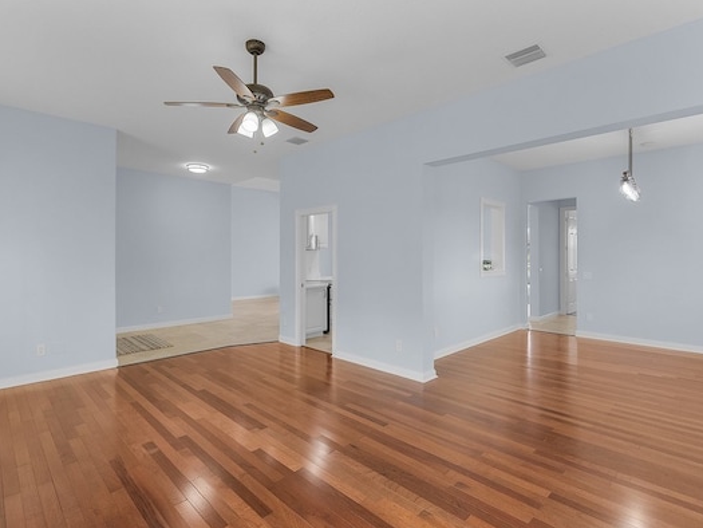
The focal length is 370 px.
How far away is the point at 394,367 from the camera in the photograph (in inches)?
177

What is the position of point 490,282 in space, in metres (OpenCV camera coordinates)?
(2.33, 0.30, 6.41)

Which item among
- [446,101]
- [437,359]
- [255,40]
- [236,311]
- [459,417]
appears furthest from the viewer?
[236,311]

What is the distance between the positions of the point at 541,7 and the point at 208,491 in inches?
145

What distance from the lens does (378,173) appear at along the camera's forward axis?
4673 mm

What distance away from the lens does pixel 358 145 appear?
4.89 metres

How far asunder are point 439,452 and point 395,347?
181 cm

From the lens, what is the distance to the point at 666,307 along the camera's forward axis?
5930 millimetres

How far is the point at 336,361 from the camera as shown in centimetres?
502

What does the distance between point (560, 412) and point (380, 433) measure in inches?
67.1

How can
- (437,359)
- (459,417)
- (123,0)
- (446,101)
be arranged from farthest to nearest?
(437,359), (446,101), (459,417), (123,0)

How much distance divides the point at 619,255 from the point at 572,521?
555 cm

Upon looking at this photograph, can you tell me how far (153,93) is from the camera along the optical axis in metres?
3.51

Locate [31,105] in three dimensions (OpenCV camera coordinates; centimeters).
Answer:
(-345, -171, 373)

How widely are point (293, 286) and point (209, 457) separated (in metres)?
3.39

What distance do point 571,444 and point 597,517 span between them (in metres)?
0.86

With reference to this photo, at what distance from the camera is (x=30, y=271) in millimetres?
3905

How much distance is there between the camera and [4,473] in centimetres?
229

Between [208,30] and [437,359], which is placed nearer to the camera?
[208,30]

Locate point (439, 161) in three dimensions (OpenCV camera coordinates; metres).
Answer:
(0.97, -1.14, 4.14)

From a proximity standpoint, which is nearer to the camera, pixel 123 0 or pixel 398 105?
pixel 123 0

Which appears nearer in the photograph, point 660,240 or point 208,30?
point 208,30

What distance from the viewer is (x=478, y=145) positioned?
147 inches
